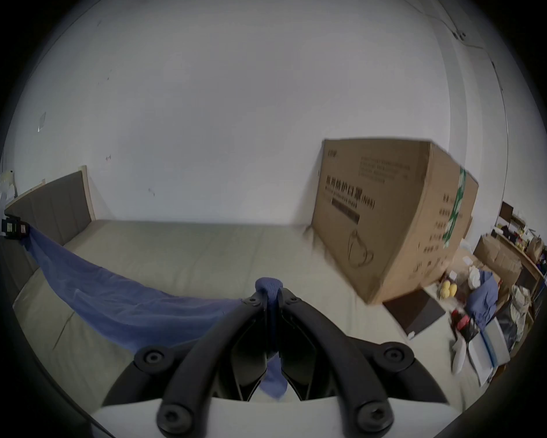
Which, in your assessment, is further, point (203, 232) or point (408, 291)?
point (203, 232)

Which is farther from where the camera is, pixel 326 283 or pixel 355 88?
pixel 355 88

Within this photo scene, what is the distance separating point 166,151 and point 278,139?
0.562 metres

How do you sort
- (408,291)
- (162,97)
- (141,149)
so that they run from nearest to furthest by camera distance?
(408,291), (162,97), (141,149)

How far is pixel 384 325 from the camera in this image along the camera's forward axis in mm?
329

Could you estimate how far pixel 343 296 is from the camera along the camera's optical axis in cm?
44.5

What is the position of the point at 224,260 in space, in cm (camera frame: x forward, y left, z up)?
(56.0, 17.4, -14.8)

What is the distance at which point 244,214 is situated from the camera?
866mm

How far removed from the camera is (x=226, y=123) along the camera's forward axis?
667 mm

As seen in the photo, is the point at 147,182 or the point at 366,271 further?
the point at 147,182

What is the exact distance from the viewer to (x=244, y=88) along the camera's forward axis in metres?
0.608

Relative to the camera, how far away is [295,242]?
0.731m

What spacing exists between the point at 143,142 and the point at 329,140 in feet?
3.120

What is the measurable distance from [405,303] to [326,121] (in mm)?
872

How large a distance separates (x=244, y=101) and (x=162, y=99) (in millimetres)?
425

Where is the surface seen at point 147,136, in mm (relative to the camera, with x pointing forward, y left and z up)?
(609, 645, 422)

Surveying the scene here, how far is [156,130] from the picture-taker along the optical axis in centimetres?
61.0

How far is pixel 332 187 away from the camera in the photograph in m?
0.694

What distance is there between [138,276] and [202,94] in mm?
806

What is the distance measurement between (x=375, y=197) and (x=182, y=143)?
837 millimetres

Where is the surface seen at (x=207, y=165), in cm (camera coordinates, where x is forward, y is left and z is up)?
(73.5, 31.9, 25.7)

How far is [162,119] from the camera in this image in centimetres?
59.6

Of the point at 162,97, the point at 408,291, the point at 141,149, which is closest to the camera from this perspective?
the point at 408,291
